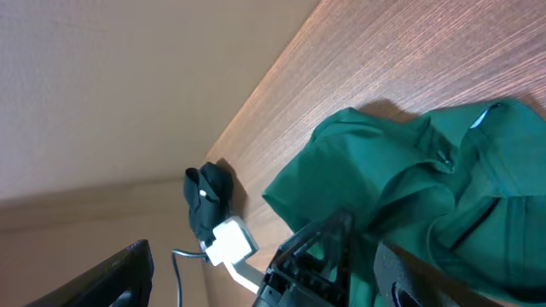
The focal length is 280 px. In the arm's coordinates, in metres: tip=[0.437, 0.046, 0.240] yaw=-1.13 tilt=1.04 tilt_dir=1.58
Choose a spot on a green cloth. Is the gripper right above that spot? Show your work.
Green cloth: pixel (437, 177)
Spot straight below the gripper: (516, 187)
Offset right in the image ≈ -0.053 m
Offset up in the image ≈ 0.002 m
Image right, in the arm's axes = (cos(yaw), sin(yaw)) = (cos(-1.13), sin(-1.13)) = (0.427, -0.904)
Image up, in the arm's axes = (-sin(yaw), cos(yaw)) = (0.904, 0.427)
Move = offset right × image right + offset up × image up = -0.053 × (0.427, -0.904) + 0.002 × (0.904, 0.427) = (-0.021, 0.049) m
New position = tip + move = (0.437, 0.046) + (-0.021, 0.049) = (0.416, 0.095) m
Length of the move = √((-0.021)² + 0.049²) = 0.053 m
Lined up (within 0.02 m)? 0.053 ≥ 0.02, so no
